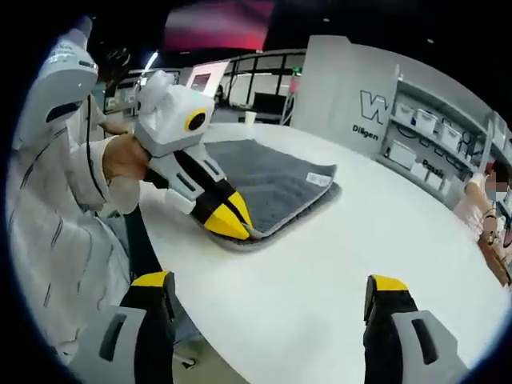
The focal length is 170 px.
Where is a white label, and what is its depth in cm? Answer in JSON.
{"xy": [322, 180], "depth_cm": 35.9}
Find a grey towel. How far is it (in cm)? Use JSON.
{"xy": [283, 188], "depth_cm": 30.8}
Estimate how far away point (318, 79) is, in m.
2.31
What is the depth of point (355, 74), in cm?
194.1
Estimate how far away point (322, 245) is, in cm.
21.6
